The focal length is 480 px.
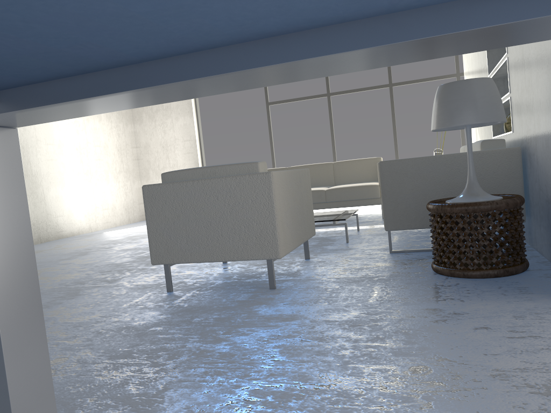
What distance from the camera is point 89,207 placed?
7193 millimetres

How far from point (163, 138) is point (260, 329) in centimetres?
697

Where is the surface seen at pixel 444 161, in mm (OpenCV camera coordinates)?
(1009, -268, 2845)

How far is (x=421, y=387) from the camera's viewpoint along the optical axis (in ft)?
3.97

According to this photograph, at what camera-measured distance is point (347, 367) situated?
138 centimetres

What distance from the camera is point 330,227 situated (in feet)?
15.4

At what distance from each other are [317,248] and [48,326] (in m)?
1.93

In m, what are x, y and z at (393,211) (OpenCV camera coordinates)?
(0.73, 0.03, 2.96)

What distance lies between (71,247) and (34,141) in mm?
1836

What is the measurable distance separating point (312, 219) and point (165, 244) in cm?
97

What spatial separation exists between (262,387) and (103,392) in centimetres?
48

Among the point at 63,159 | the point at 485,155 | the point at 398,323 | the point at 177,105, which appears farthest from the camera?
the point at 177,105

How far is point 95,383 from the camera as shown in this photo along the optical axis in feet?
4.77

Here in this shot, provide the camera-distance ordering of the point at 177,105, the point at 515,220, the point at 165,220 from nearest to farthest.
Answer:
the point at 515,220, the point at 165,220, the point at 177,105

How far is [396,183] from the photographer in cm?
294

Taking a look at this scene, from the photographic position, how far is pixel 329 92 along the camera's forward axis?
7.53 metres

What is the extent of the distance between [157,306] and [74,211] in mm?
5149

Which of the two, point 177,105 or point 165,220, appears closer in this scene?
point 165,220

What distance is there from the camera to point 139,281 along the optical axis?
9.81 ft

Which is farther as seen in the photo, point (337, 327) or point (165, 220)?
point (165, 220)

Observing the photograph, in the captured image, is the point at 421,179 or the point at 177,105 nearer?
the point at 421,179

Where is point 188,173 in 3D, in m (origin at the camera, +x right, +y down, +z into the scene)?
(-0.47, -0.18, 2.55)

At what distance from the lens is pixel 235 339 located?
67.8 inches
